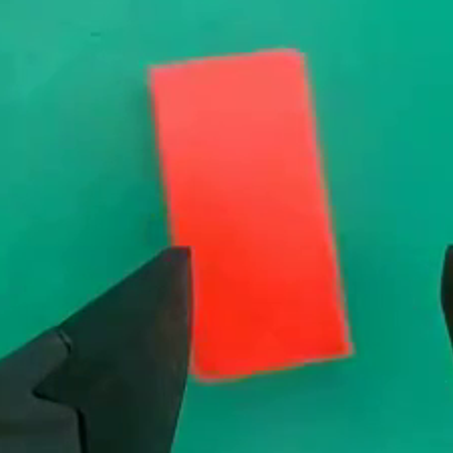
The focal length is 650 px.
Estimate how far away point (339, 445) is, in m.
0.127
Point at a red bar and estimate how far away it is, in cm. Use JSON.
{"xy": [248, 212], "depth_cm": 11.7}
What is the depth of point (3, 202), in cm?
12.2
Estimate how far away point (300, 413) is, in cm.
12.7
